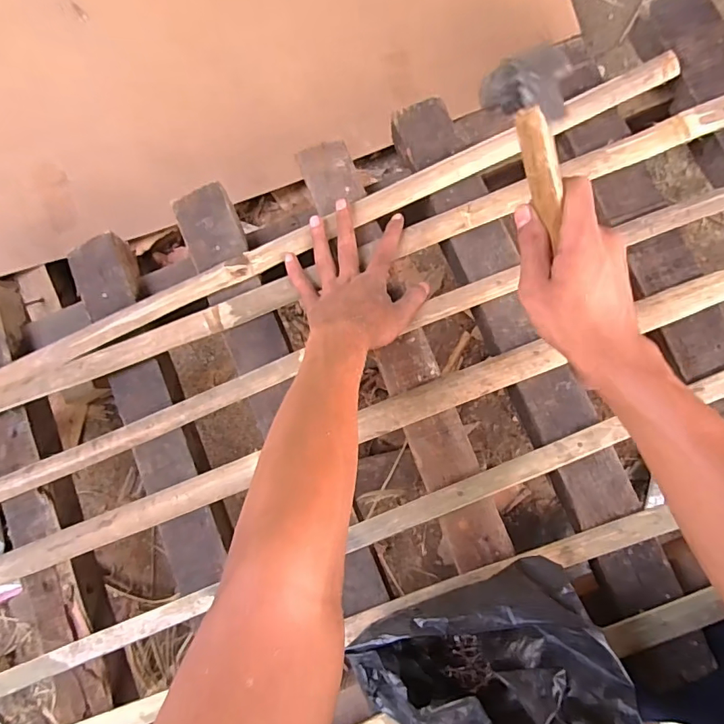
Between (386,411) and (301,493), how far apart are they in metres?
0.234

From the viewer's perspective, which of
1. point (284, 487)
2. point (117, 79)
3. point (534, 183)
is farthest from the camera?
point (117, 79)

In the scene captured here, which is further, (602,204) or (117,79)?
(117,79)

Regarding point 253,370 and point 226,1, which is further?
point 226,1

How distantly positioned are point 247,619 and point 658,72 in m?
0.628

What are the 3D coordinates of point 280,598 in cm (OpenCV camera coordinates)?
(-3.9, 11.2, 20.9)

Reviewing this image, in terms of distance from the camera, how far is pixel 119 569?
76.9cm

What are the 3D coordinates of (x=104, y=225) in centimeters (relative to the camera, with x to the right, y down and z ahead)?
(-45.8, -23.2, 89.1)

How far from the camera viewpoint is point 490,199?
526 millimetres

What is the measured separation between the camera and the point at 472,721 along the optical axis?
34.8 centimetres

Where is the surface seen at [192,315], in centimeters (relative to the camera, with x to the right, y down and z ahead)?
(-18.2, -4.4, 52.4)

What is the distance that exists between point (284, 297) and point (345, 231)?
93 mm

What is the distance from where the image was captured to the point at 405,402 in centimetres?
47.4

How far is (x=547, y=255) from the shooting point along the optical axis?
354 mm

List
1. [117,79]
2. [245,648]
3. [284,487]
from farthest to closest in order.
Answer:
[117,79], [284,487], [245,648]

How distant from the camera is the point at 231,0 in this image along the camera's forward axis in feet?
2.987

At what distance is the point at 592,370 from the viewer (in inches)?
13.33

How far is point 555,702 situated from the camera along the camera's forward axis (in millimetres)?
314

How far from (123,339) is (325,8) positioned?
71.7 cm

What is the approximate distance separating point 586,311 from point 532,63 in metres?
0.150

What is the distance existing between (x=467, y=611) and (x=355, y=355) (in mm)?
221

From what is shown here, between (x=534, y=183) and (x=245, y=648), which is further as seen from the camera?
(x=534, y=183)

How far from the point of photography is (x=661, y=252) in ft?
1.621
